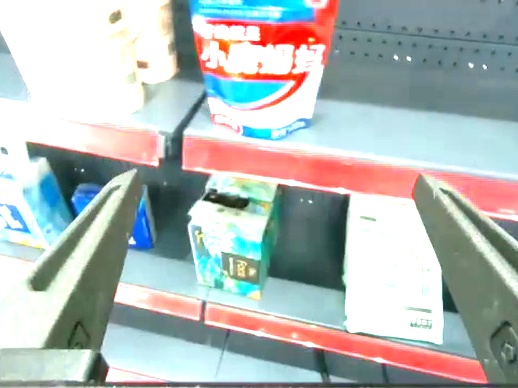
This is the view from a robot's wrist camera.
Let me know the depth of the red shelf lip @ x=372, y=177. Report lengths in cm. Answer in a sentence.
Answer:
The red shelf lip @ x=372, y=177 sits 41.7 cm from the camera.
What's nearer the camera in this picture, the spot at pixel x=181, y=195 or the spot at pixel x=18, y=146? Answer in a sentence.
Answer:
For the spot at pixel x=181, y=195 versus the spot at pixel x=18, y=146, closer to the camera is the spot at pixel x=18, y=146.
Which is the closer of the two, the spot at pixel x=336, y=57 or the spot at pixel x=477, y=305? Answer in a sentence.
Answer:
Weighing the spot at pixel x=336, y=57 against the spot at pixel x=477, y=305 for camera distance, the nearer is the spot at pixel x=477, y=305.
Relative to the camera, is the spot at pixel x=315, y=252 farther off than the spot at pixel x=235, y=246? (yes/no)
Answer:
yes
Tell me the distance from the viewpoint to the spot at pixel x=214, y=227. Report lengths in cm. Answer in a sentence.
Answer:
The distance between the lens and the spot at pixel x=214, y=227 is 59.4 cm.
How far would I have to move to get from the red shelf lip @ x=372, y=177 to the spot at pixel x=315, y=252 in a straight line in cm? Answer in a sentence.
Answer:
The distance from the red shelf lip @ x=372, y=177 to the spot at pixel x=315, y=252 is 41.1 cm.
